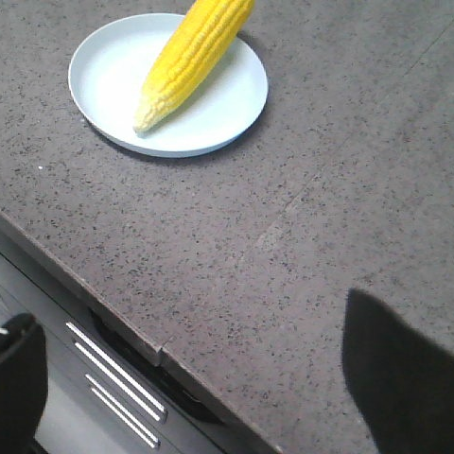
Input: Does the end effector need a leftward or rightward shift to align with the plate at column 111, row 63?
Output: left
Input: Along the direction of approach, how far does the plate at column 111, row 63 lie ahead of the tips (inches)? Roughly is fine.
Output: around 15 in
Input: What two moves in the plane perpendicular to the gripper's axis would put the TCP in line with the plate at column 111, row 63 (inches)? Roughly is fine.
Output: 3 in to the left / 2 in up
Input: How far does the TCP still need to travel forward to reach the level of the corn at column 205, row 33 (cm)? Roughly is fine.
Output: around 35 cm
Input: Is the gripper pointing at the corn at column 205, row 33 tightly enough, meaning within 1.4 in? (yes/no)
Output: no
